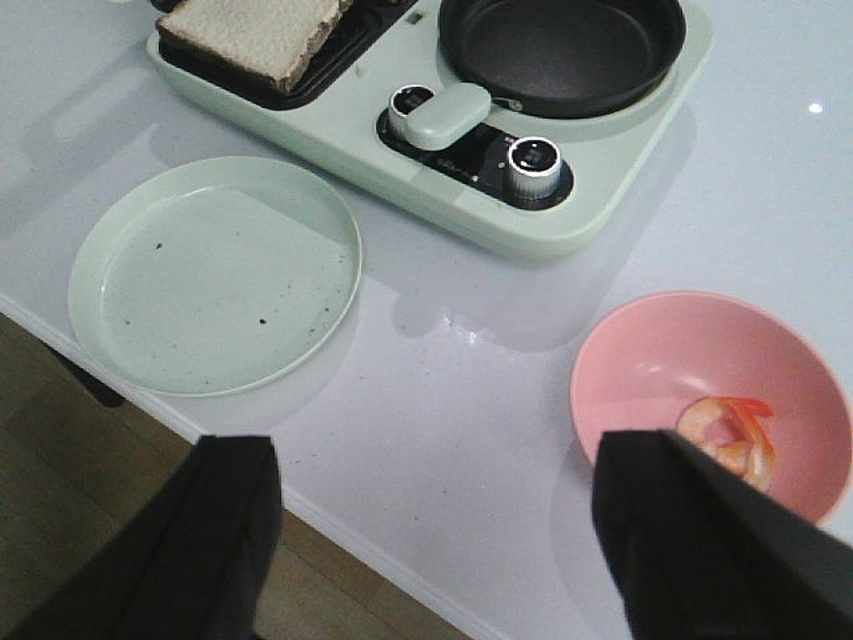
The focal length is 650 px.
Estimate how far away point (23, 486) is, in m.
1.214
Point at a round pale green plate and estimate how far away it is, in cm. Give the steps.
Pixel: (217, 274)
Endpoints: (71, 276), (359, 276)
Span in the image = 359 - 71 = 288 px
Real span ≈ 18.3 cm
Depth = focal length * real span / span in the image = 650 * 18.3 / 288 = 41.3 cm
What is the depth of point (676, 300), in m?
0.356
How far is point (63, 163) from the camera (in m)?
0.503
